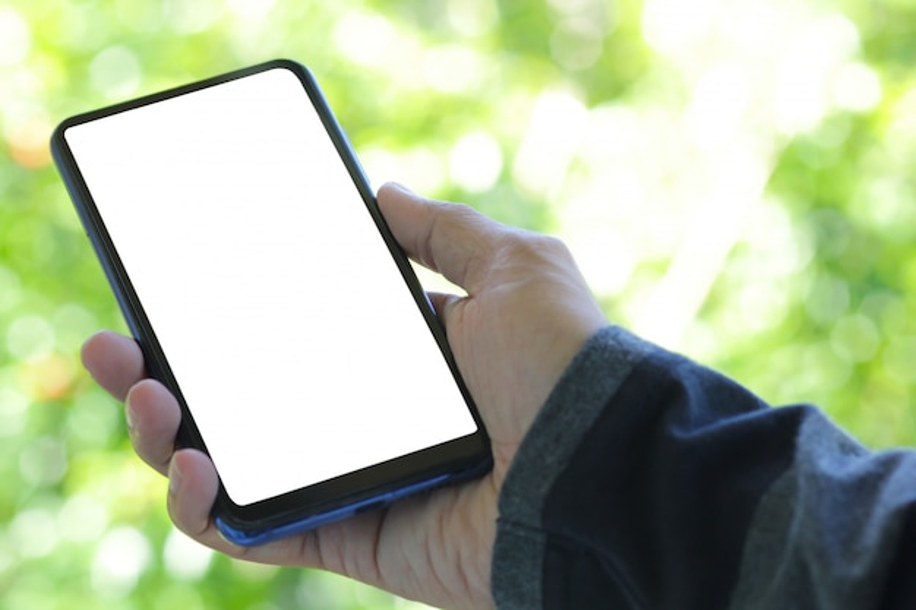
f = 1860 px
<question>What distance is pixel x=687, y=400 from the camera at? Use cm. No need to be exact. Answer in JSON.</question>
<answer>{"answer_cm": 45}</answer>
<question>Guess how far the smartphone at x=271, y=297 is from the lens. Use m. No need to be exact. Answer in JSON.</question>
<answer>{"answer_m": 0.53}</answer>
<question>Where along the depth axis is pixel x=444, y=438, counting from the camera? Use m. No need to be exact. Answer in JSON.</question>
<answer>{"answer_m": 0.50}</answer>
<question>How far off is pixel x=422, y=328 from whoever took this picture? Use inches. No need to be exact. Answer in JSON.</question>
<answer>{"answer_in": 21}</answer>
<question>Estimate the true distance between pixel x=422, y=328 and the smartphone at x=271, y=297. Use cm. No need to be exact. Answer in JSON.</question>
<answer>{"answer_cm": 4}</answer>
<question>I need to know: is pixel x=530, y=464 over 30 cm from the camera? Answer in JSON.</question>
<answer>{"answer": true}</answer>
